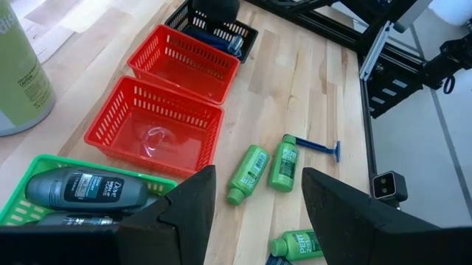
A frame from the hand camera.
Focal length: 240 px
How far forward, along the gripper's axis, is the green mini bottle at 284,164 from the tips of the jaws? In centimetres, please.
Answer:
24.6
Determine whether the green basket at 20,213 is positioned to the right of the gripper in the frame. (yes/no)
Answer:
no
Seen from my wrist camera, is the green basket at 20,213 above or below my line, and how far? In centimetres, please. Count up as positive.
Answer:
-9.8
Before grasping the green mini bottle at 284,164, does the gripper need to go left? (yes/no)
Answer:
no
how far is the green basket at 20,213 in front of gripper along the direction its pointing
In centimetres, please.
Answer:
9.7
